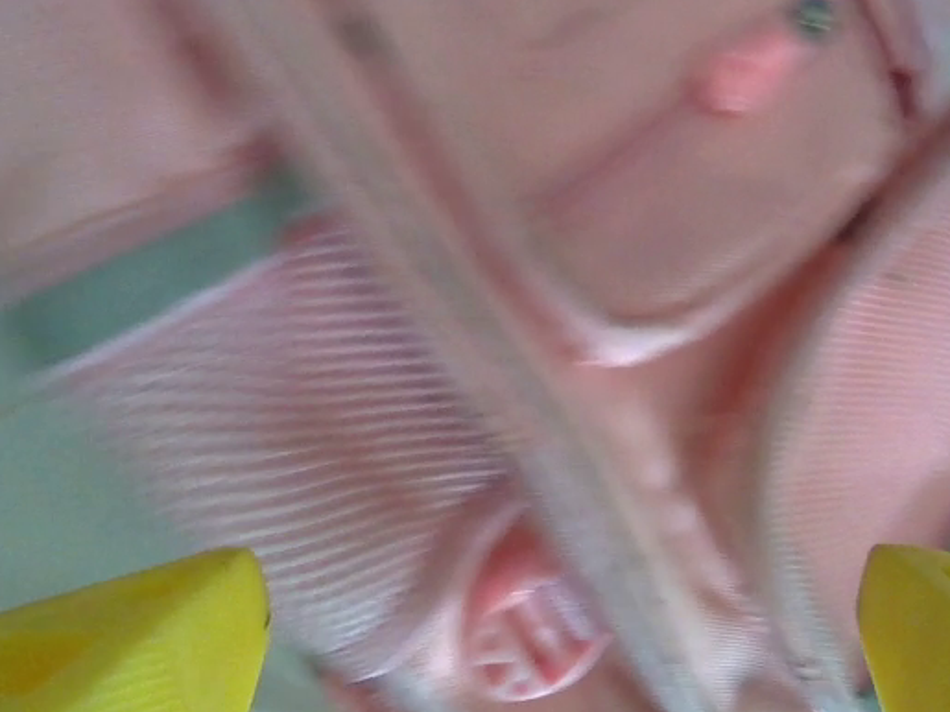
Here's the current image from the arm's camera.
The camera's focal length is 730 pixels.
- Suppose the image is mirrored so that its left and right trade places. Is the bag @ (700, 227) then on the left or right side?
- Left
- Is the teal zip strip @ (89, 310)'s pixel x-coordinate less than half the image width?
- Yes
